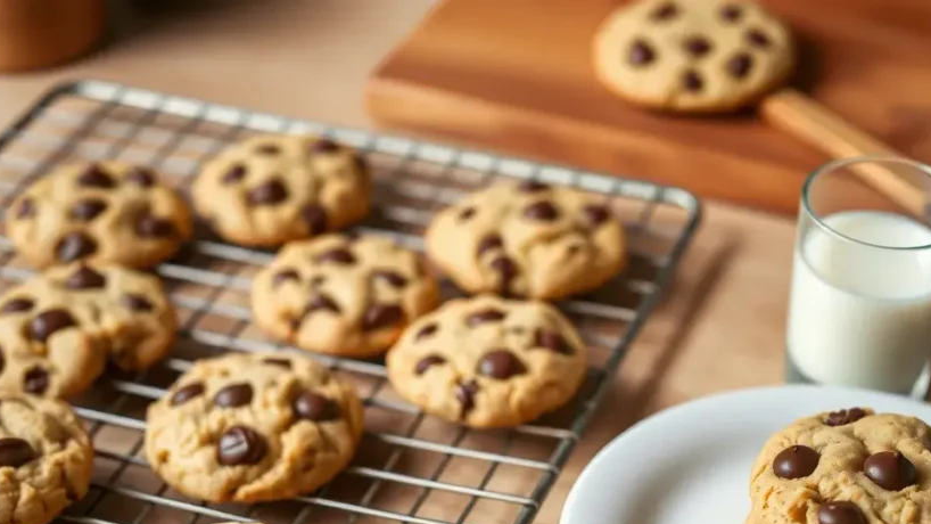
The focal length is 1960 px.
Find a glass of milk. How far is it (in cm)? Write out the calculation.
Location: (873, 273)
Opposite edges: (848, 385), (897, 158)
Size in pixels = sqrt((897 - 848)**2 + (385 - 158)**2) = 232 px
Physical size ~ 8.3 cm
Distance = focal length * physical size / size in pixels = 1960 * 8.3 / 232 = 70.1 cm
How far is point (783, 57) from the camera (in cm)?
84.9
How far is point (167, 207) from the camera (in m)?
0.79
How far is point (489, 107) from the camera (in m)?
0.86
